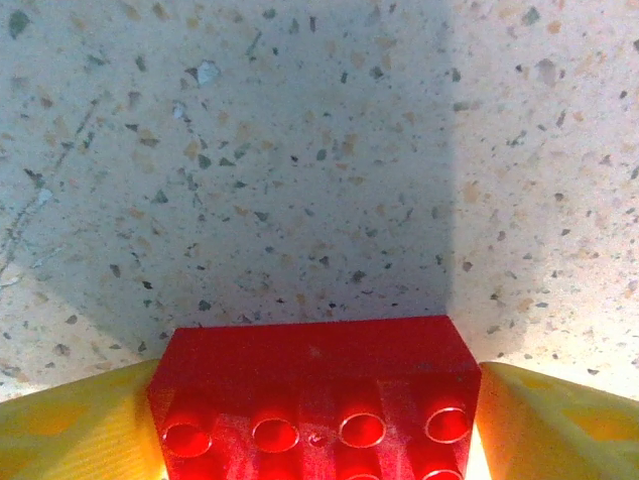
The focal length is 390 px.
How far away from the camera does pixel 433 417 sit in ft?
0.243

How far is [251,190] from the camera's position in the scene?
0.078m

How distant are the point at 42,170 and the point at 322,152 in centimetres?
5.4

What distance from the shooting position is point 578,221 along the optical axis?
0.274 feet

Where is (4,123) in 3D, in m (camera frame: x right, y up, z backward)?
(-0.058, 0.022, -0.072)

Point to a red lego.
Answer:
(313, 375)

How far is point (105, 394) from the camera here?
0.072 meters

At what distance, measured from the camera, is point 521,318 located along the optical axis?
9.2 centimetres

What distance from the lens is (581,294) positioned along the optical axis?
0.091 metres

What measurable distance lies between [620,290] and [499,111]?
0.054 m

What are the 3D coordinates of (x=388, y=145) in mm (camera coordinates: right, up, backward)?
(13, 18, -76)

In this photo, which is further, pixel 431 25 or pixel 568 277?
pixel 568 277

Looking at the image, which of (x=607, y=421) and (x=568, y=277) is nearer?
(x=607, y=421)

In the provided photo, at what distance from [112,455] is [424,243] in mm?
71

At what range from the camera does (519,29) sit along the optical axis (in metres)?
0.069

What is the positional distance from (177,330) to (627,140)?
0.103 metres

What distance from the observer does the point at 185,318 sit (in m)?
0.089
